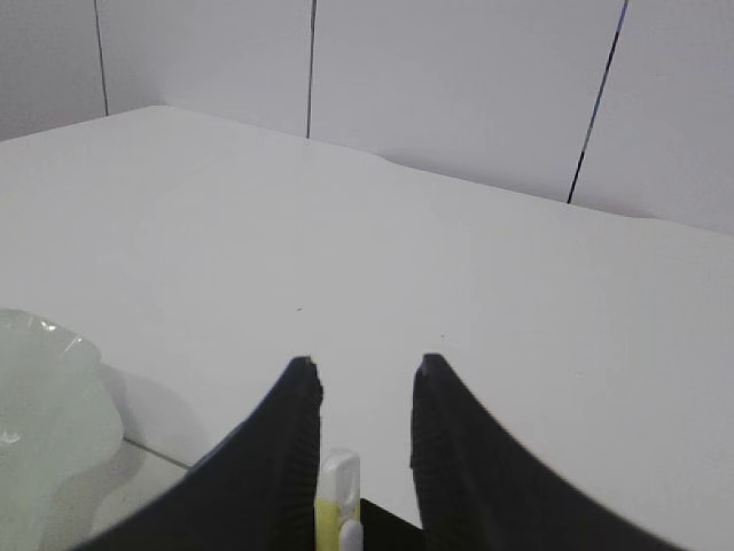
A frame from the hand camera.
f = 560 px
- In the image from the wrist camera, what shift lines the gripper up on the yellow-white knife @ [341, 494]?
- Left 7 millimeters and down 64 millimeters.
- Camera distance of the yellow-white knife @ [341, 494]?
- 171 millimeters.
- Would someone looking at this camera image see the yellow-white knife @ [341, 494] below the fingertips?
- Yes.
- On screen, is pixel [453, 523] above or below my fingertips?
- Below.
